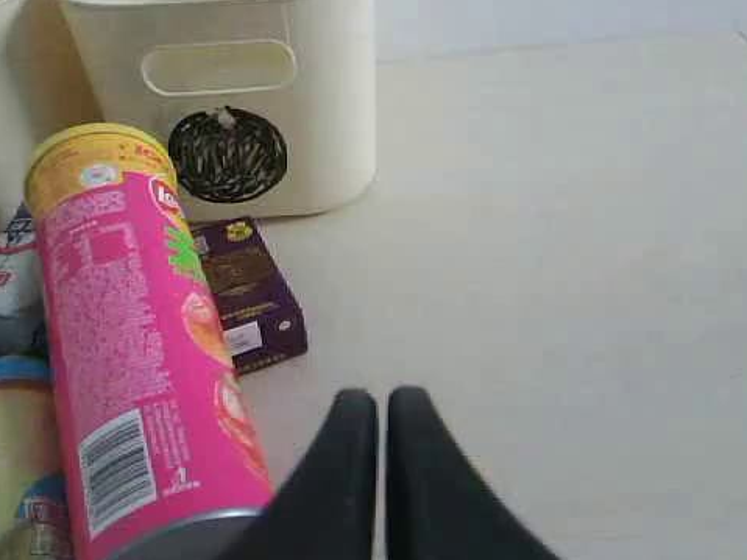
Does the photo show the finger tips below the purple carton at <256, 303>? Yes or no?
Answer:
yes
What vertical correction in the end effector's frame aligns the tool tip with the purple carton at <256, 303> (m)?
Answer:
down by 0.09 m
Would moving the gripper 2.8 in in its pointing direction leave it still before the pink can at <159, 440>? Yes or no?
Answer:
yes
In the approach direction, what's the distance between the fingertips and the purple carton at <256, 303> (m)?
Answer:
0.23 m
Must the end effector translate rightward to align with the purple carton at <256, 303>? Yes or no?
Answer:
no
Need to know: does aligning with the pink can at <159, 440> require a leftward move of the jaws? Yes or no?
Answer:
yes
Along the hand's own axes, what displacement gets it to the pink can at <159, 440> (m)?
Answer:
left by 0.07 m; down by 0.08 m; forward by 0.11 m
